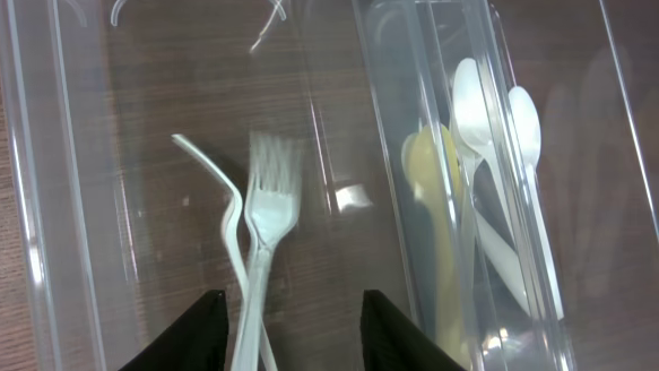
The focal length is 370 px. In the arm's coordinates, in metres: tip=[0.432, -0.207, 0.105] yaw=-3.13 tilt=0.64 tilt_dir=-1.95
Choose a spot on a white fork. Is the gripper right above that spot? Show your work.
White fork: at (276, 155)
Spot straight below the gripper: (240, 263)
Error right in the image ~ 0.020 m
Error up in the image ~ 0.063 m
Image right, in the arm's axes = (cos(yaw), sin(yaw)) = (cos(-3.13), sin(-3.13)) = (-1.000, -0.012)
Image up, in the arm's axes = (-sin(yaw), cos(yaw)) = (0.012, -1.000)
Move = error right * image right + error up * image up = 0.020 * (-1.000, -0.012) + 0.063 * (0.012, -1.000) = (-0.019, -0.063) m
Target = tip + move = (0.432, -0.207) + (-0.019, -0.063) = (0.413, -0.270) m
Distance to move = sqrt((-0.019)**2 + (-0.063)**2) = 0.066 m
Lined up (within 0.02 m)? 0.066 >= 0.02, so no
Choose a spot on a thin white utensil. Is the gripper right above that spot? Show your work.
Thin white utensil: at (231, 219)
Spot straight below the gripper: (240, 263)
Error right in the image ~ -0.006 m
Error up in the image ~ 0.024 m
Image right, in the arm's axes = (cos(yaw), sin(yaw)) = (cos(-3.13), sin(-3.13)) = (-1.000, -0.012)
Image up, in the arm's axes = (-sin(yaw), cos(yaw)) = (0.012, -1.000)
Move = error right * image right + error up * image up = -0.006 * (-1.000, -0.012) + 0.024 * (0.012, -1.000) = (0.006, -0.024) m
Target = tip + move = (0.432, -0.207) + (0.006, -0.024) = (0.438, -0.231) m
Distance to move = sqrt(0.006**2 + (-0.024)**2) = 0.025 m
Lined up (within 0.02 m)? 0.025 >= 0.02, so no
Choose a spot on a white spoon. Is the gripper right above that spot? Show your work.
White spoon: at (527, 123)
Spot straight below the gripper: (240, 263)
Error right in the image ~ 0.192 m
Error up in the image ~ 0.092 m
Image right, in the arm's axes = (cos(yaw), sin(yaw)) = (cos(-3.13), sin(-3.13)) = (-1.000, -0.012)
Image up, in the arm's axes = (-sin(yaw), cos(yaw)) = (0.012, -1.000)
Move = error right * image right + error up * image up = 0.192 * (-1.000, -0.012) + 0.092 * (0.012, -1.000) = (-0.191, -0.094) m
Target = tip + move = (0.432, -0.207) + (-0.191, -0.094) = (0.241, -0.301) m
Distance to move = sqrt((-0.191)**2 + (-0.094)**2) = 0.213 m
Lined up (within 0.02 m)? 0.213 >= 0.02, so no
